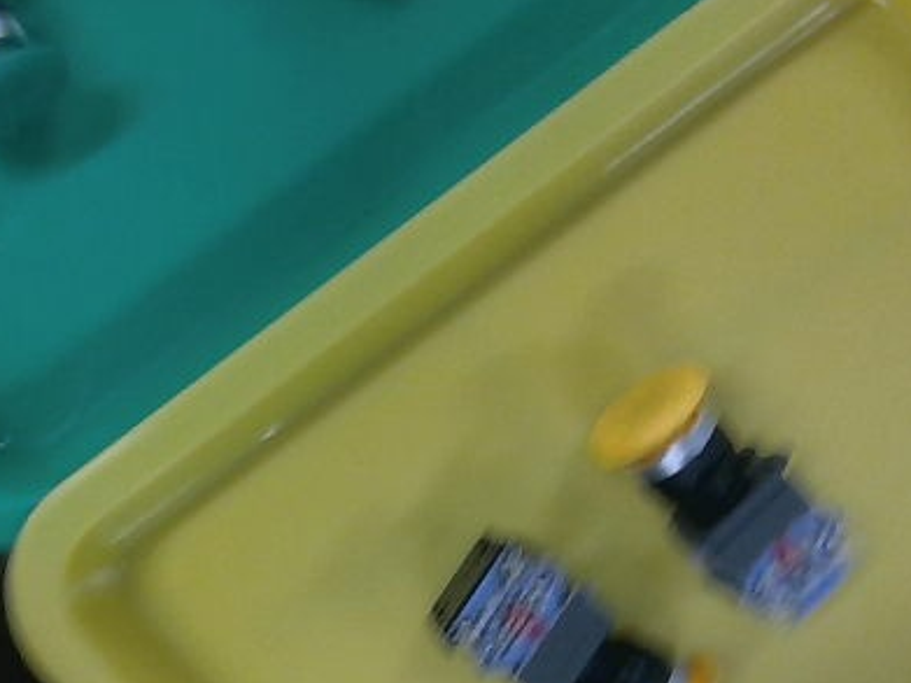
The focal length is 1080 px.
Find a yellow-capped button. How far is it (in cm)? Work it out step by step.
Location: (644, 423)
Edge pixels: (598, 463), (704, 369)
Span in pixels = √((704 − 598)² + (463 − 369)²) = 142 px
True span ≈ 4.0 cm
Depth = focal length × true span / span in pixels = 1080 × 4.0 / 142 = 30.4 cm
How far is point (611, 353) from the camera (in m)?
0.315
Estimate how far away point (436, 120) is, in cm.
30.4
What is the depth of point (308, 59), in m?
0.299
